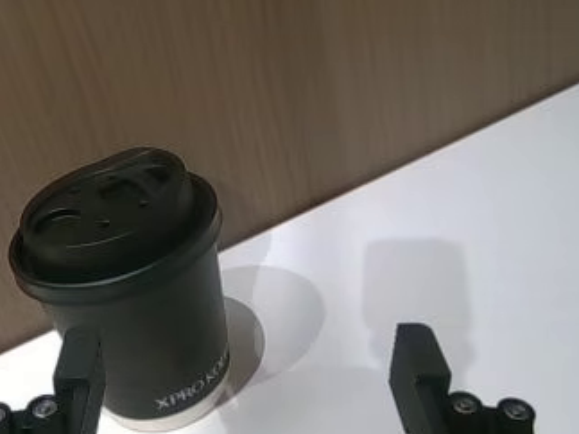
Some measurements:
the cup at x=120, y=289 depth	26 cm
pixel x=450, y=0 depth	45 cm
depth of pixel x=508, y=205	42 cm
